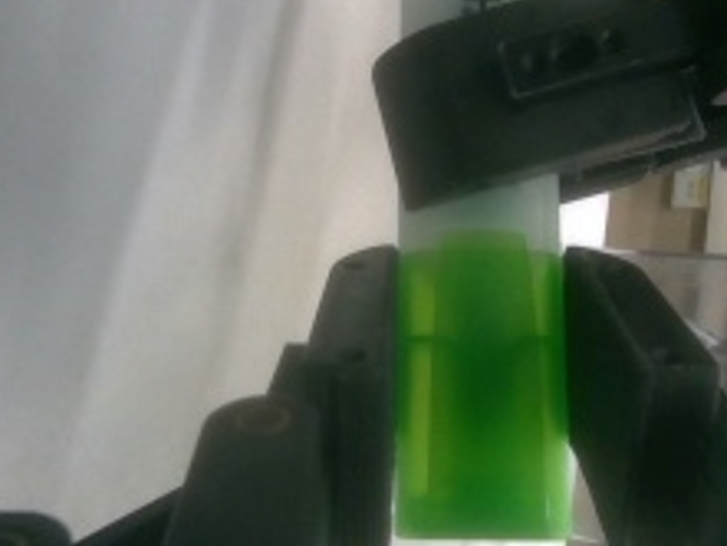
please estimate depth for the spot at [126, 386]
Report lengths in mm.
124 mm
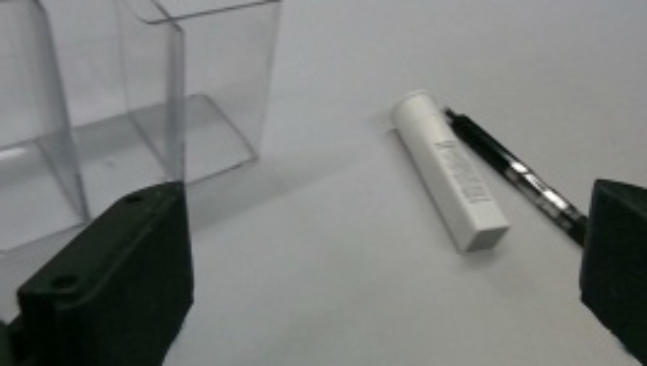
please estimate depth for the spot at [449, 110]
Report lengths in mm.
308 mm
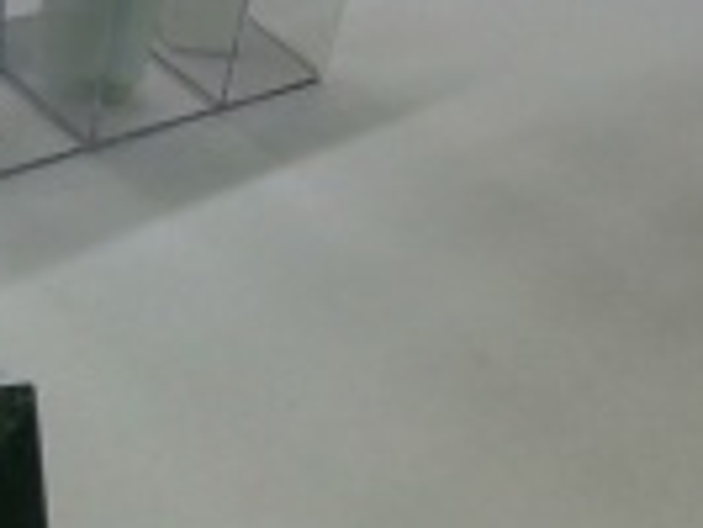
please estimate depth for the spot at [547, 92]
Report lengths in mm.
367 mm
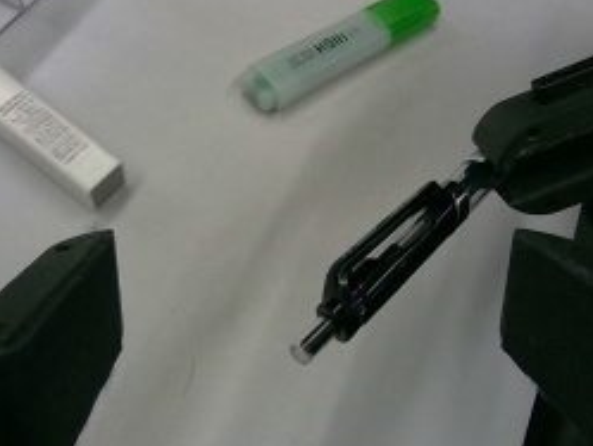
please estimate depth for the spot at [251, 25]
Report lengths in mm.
272 mm
